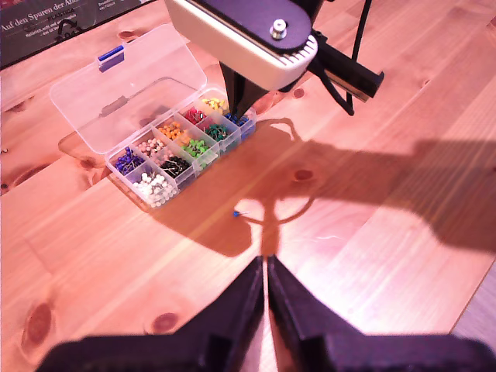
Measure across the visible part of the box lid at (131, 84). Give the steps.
Actual span ≈ 13.1 cm
Opposite edges: (71, 124), (187, 48)
Span in pixels = √((187 - 71)² + (124 - 48)²) = 139 px
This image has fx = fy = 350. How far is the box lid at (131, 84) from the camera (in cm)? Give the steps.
Distance = focal length · actual span / span in pixels = 350 · 13.1 / 139 = 33.0 cm
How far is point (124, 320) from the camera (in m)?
0.237
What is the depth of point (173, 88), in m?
0.362
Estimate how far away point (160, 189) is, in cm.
28.2
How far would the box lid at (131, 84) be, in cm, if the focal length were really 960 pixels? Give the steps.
Distance = focal length · actual span / span in pixels = 960 · 13.1 / 139 = 90.5 cm
